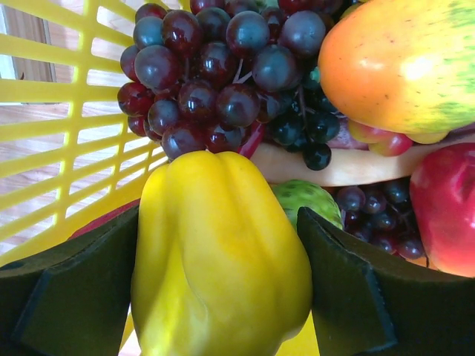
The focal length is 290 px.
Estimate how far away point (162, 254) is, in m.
0.104
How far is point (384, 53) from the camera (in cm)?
10.7
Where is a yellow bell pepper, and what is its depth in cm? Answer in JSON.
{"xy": [221, 279], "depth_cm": 9.0}
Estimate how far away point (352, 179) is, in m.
0.199
